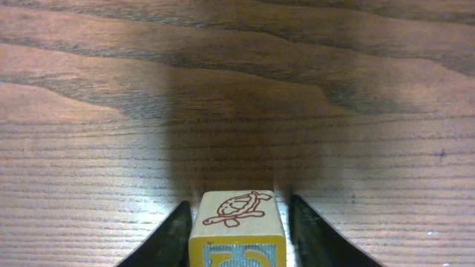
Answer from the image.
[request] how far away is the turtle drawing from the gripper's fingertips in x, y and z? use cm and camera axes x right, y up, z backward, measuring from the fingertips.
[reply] [0.1, 0.7, 0.8]
